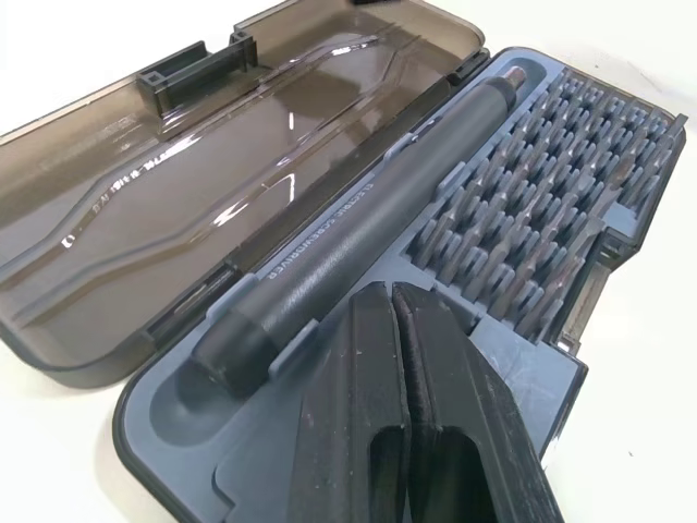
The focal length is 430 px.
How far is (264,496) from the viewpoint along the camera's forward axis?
8.3 cm

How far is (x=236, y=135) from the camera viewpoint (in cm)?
14.9

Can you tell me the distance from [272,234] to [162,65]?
0.087 meters

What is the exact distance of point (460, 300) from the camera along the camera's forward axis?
0.110 meters

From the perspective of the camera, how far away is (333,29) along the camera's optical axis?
19.3cm

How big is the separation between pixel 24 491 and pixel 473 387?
0.298 feet

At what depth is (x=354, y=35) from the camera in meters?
0.193

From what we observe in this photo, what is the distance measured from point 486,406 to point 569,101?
14.6 cm

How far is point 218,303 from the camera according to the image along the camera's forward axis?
10.0 centimetres

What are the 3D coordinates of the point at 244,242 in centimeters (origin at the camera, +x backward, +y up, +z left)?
(-11.8, 0.7, 2.8)

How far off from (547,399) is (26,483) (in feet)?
0.370

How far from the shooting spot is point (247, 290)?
0.103 m

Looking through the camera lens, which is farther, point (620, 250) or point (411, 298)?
point (620, 250)

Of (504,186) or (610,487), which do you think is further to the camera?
(504,186)

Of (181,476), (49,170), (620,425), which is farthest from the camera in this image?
(49,170)

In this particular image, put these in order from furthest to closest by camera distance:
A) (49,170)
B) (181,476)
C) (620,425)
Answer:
(49,170) → (620,425) → (181,476)

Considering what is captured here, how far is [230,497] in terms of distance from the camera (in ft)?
0.271

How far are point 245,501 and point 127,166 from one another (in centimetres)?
10.8

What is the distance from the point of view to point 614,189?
13.6 centimetres

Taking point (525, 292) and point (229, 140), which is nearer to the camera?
point (525, 292)

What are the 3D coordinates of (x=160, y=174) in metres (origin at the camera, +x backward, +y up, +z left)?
(-0.136, 0.029, 0.059)

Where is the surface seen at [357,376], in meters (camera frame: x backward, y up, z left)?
(-0.063, -0.016, -0.002)

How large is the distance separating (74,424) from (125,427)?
1.7 cm
